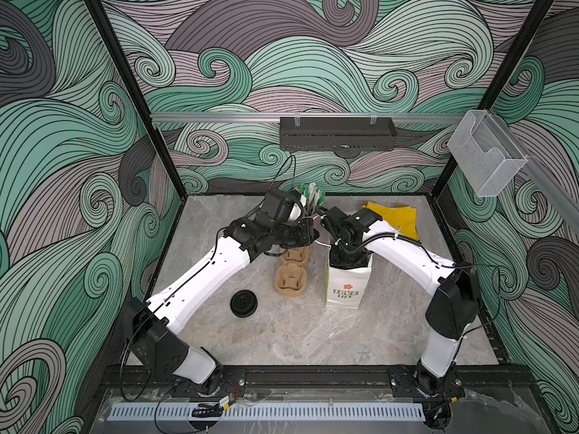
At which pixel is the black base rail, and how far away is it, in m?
(464, 384), 0.762 m
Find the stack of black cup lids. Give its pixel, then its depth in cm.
(244, 303), 87.5 cm
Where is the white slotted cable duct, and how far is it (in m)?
(277, 410), 0.711 m
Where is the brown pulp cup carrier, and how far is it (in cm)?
(290, 281), 92.8 cm
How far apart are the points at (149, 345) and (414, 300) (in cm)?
81.4
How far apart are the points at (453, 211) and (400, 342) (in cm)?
62.8
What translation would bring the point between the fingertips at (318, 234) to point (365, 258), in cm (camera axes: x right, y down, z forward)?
12.0, 6.0, -4.6
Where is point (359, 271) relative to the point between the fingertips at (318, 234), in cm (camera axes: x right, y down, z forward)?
10.4, 9.3, -4.8
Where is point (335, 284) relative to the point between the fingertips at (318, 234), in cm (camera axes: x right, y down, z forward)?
5.4, 15.0, 3.7
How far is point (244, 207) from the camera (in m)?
1.19
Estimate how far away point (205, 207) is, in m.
1.19
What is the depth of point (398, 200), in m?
1.22
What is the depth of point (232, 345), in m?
0.82
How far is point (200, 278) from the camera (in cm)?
45.9
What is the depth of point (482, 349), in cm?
81.0
